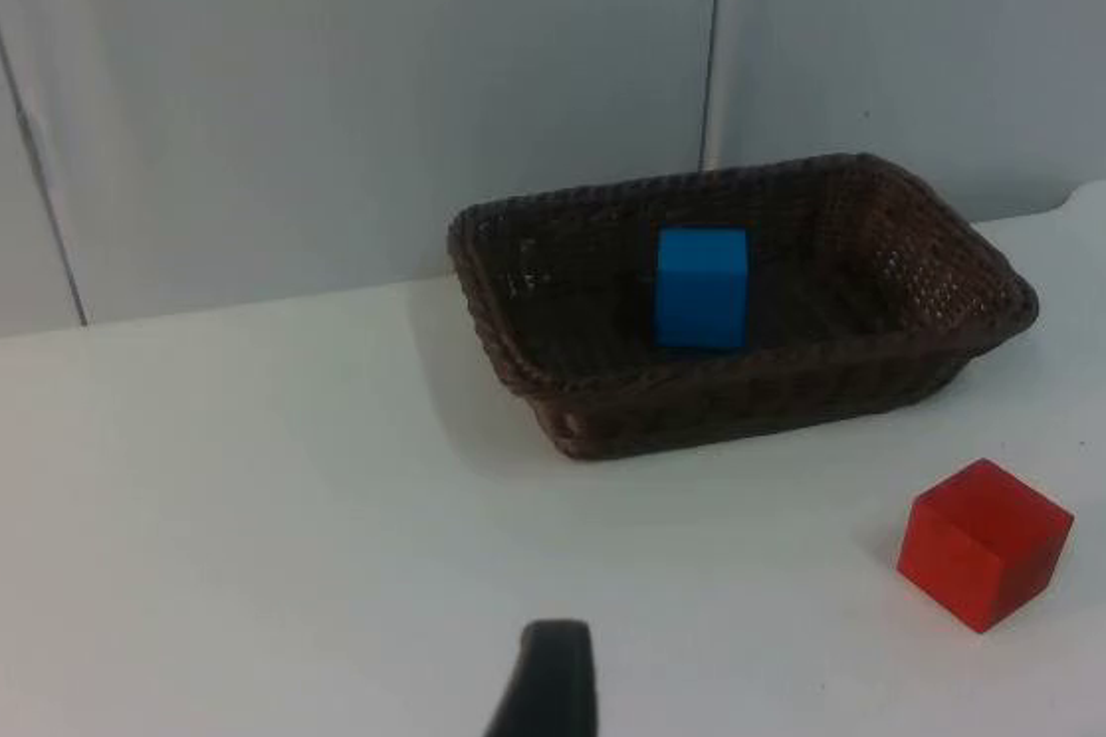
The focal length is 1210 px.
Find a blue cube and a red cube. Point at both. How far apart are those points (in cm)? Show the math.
Blue cube: pixel (700, 286), depth ≈ 66.6 cm
Red cube: pixel (984, 543), depth ≈ 53.2 cm
Offset in the image plane ≈ 15.9 cm
Depth offset = 66.6 - 53.2 = 13.4 cm
Total distance = √(offset in the image plane² + depth offset²) = √(15.9² + 13.4²) = 20.8 cm
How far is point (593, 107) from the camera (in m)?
0.740
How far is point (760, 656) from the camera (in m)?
0.546
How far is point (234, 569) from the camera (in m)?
0.591
